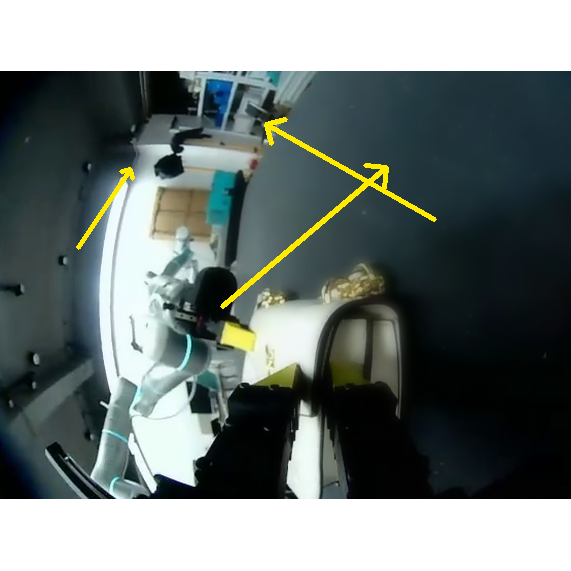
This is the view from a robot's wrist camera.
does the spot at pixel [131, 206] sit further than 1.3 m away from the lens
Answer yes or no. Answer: Yes.
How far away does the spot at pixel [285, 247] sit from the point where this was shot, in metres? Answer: Around 0.31 m.
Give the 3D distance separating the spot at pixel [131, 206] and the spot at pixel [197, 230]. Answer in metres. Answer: Around 1.30 m.
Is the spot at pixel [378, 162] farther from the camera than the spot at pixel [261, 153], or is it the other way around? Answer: The spot at pixel [261, 153].
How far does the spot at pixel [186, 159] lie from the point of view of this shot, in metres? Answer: Around 2.87 m.
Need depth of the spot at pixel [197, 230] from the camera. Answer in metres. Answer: Around 2.95 m.
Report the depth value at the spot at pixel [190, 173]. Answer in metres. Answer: Around 2.84 m.
